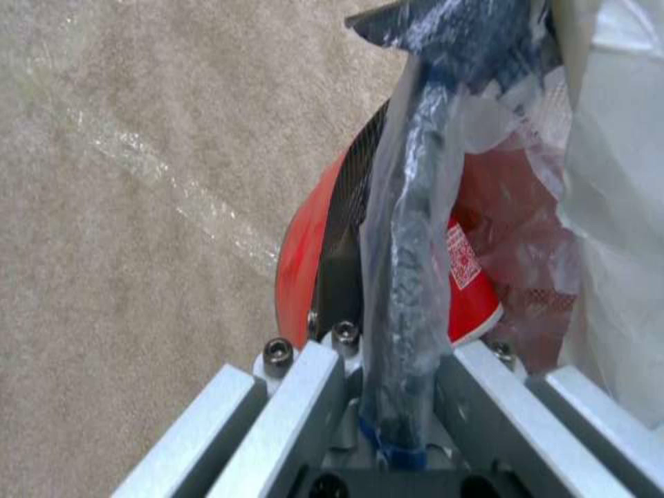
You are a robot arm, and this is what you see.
### How long would a straight line from point (245, 109) to point (55, 188) be, in m?
0.245 m

### I'm trying to figure out if point (102, 307) or point (173, 171) is closer to the camera. Which?
Point (102, 307)

### If I'm looking through this camera, how far away is point (151, 182), in m?
0.425 m

### What's the camera depth reading for point (182, 280), in m?
0.402 m

### What depth does the camera see point (245, 109) at, in m?
0.505 m

